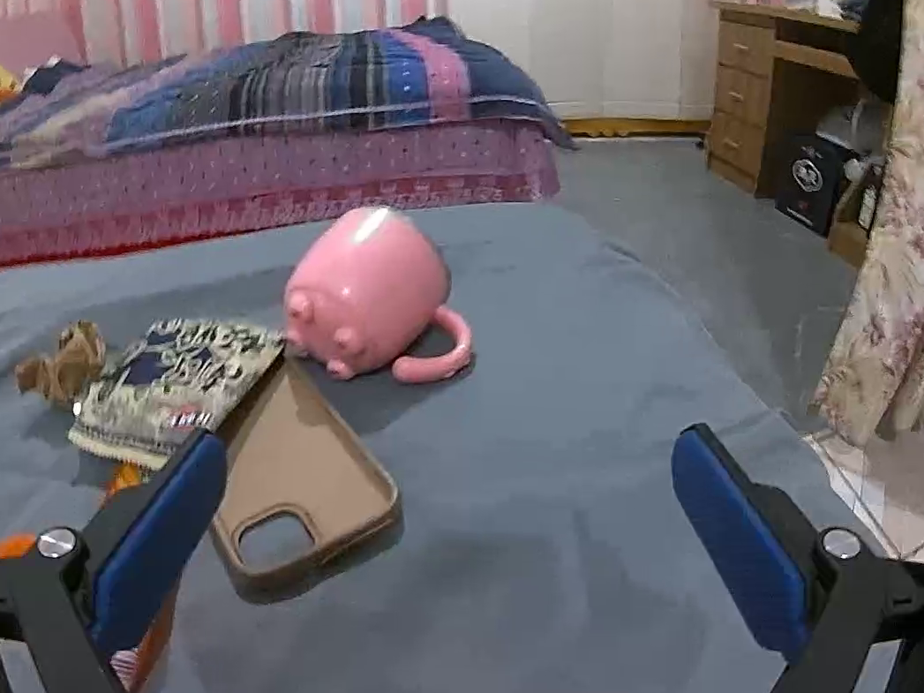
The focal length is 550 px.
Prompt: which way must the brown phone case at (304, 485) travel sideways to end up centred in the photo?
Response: Right.

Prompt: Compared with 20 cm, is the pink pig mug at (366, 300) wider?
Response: No.

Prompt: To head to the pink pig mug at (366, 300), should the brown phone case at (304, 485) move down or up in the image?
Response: Up.

